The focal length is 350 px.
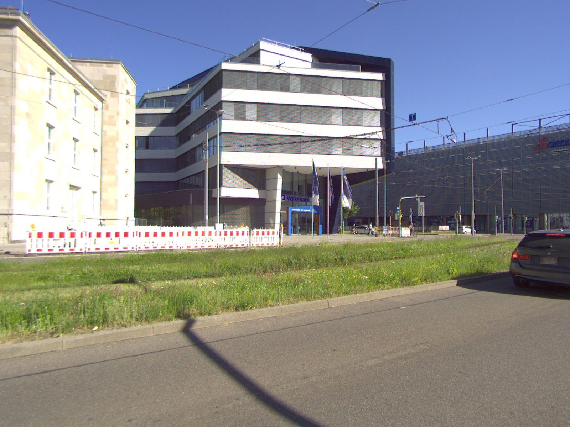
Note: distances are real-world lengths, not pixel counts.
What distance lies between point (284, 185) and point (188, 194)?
1275cm

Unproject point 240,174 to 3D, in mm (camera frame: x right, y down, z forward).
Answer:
(-5504, -4591, 43096)

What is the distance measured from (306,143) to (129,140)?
66.8 feet

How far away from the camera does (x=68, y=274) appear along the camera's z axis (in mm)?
7839

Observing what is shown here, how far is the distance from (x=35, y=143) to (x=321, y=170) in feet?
114

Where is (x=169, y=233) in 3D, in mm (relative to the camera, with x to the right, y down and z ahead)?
(-6055, 999, 18090)

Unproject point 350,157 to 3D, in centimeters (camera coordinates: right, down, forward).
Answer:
(825, -676, 4451)

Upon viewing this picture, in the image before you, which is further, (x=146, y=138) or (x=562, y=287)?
(x=146, y=138)

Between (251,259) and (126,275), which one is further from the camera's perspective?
(251,259)

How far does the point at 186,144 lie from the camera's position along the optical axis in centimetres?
5189

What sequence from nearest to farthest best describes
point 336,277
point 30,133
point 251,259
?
point 336,277 → point 251,259 → point 30,133

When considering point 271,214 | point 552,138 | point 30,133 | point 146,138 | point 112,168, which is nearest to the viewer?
point 30,133

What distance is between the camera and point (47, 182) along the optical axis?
22.9 m

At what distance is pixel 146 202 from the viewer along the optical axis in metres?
50.4

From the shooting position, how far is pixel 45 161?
22.2 meters

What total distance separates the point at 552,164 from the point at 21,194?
3820 inches

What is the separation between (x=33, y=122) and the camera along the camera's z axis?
20810mm

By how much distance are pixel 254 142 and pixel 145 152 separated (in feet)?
80.2

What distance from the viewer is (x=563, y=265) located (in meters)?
6.90

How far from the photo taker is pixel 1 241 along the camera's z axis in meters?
18.2

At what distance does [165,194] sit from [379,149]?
2875 cm

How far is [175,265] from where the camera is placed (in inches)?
367

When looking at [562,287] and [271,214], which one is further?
[271,214]
